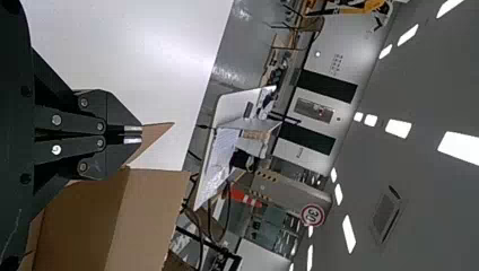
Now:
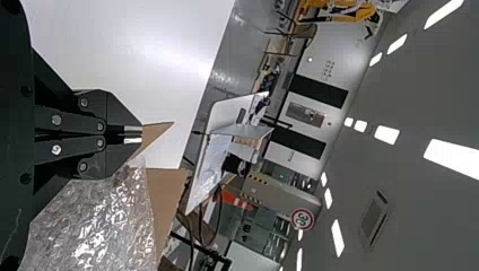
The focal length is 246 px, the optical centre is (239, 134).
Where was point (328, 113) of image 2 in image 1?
[337, 108]
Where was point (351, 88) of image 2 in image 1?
[361, 82]
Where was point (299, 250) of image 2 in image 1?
[310, 246]
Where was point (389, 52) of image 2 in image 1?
[399, 43]
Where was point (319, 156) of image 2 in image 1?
[328, 152]
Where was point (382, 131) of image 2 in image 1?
[393, 125]
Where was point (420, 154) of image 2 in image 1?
[434, 147]
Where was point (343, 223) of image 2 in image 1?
[355, 218]
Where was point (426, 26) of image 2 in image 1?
[439, 15]
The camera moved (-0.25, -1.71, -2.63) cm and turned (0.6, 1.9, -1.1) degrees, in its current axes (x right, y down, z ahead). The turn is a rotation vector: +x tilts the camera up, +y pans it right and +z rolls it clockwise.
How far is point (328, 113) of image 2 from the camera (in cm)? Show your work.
Match in image 1: (337, 108)
Lens distortion: small
Corrected for the turn = (337, 108) rotated by (-0.6, -1.9, 1.1) degrees = (328, 113)
Parallax in x = 328 - 328 = 0 px, too small to triangulate
Depth by eye ≈ 963.4 cm
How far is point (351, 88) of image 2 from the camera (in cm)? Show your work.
Match in image 1: (361, 82)
Lens distortion: small
Corrected for the turn = (361, 82) rotated by (-0.6, -1.9, 1.1) degrees = (352, 88)
Parallax in x = 352 - 351 = 1 px, too small to triangulate
Depth by eye ≈ 929.9 cm
